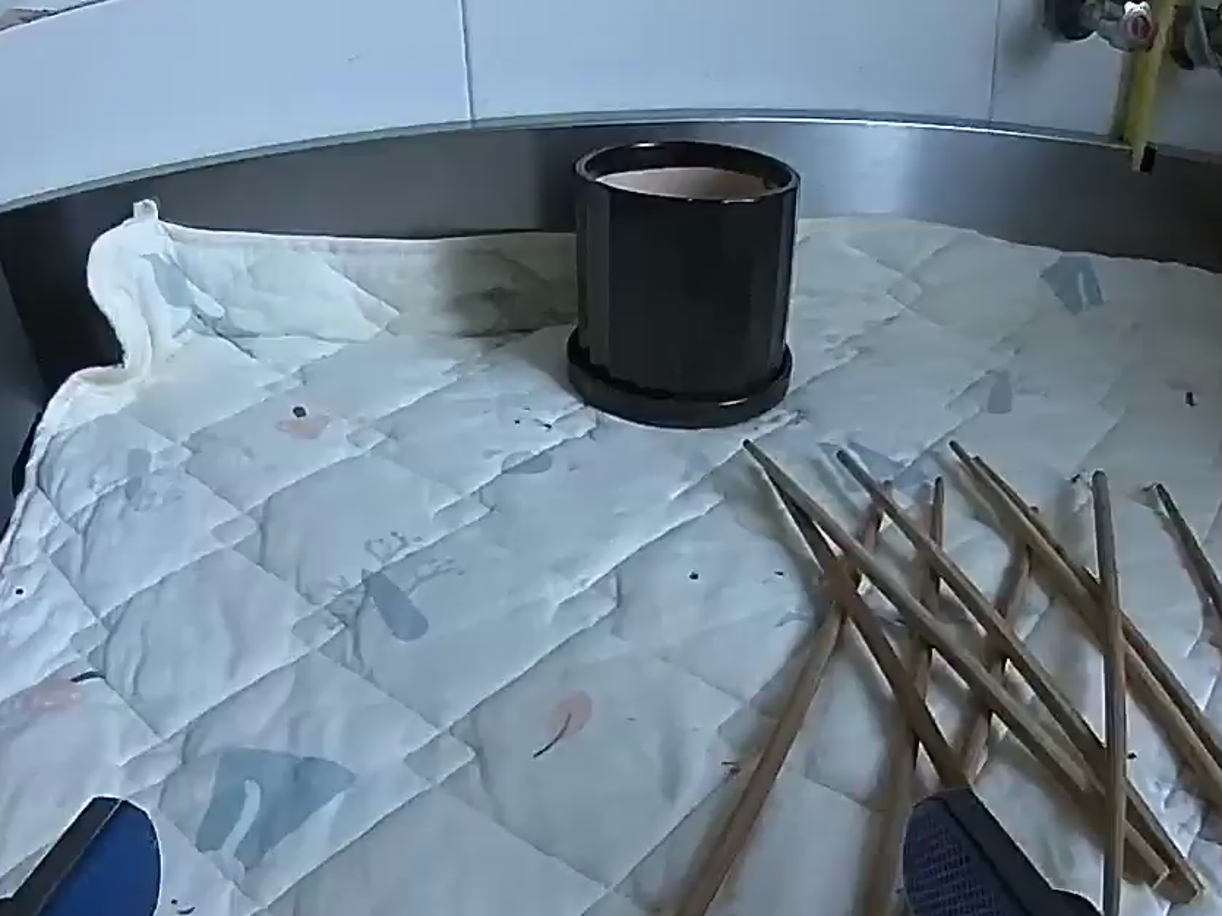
**I'd like to know the width of the black holder cup. Give it in centimetres. Use a full sentence.**
A gripper closing on the black holder cup needs an opening of about 9.8 centimeters.

**How far into the scene is the white quilted cloth, counting from the camera in centimetres? Use a full sentence.**
The range from the camera to the white quilted cloth is 30.8 centimeters.

